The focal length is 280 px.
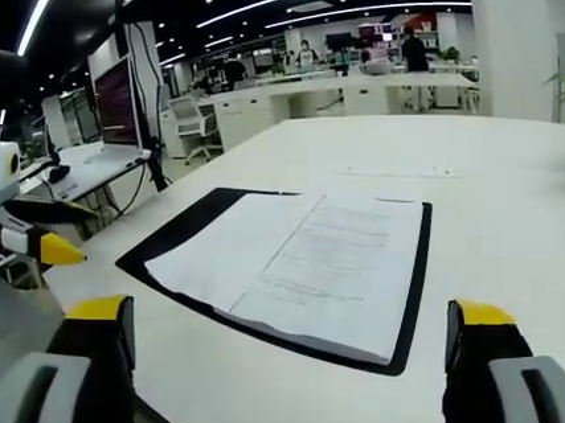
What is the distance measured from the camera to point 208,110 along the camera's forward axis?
3.326m

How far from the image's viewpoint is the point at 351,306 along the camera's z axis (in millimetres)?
284

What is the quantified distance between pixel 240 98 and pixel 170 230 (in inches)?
100.88

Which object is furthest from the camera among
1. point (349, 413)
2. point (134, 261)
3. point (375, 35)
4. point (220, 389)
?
point (375, 35)

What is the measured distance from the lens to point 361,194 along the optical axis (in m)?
0.518

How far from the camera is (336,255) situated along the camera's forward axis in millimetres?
364

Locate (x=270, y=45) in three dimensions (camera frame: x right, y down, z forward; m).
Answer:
(-0.272, -3.623, 5.354)

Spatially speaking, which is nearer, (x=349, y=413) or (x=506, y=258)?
(x=349, y=413)

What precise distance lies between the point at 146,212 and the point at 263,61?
230.04 inches

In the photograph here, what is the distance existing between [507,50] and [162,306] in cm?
296.3

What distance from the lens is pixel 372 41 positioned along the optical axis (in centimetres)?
422.6

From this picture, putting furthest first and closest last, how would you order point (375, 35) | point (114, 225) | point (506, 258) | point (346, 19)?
1. point (346, 19)
2. point (375, 35)
3. point (114, 225)
4. point (506, 258)

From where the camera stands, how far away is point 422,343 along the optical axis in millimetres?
231

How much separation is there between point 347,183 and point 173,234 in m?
0.367

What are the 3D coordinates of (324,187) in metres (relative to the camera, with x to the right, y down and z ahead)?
(0.088, -0.051, 0.578)

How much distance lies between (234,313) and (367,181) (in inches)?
15.28

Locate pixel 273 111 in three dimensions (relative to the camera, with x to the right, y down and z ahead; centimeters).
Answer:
(-9.6, -101.9, 273.2)

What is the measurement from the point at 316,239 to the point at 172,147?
364.7 centimetres

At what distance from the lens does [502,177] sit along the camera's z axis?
0.453 meters

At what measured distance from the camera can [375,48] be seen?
4.112 meters

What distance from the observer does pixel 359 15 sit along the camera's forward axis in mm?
5043

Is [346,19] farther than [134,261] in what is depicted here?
Yes

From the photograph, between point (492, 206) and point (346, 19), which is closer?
point (492, 206)
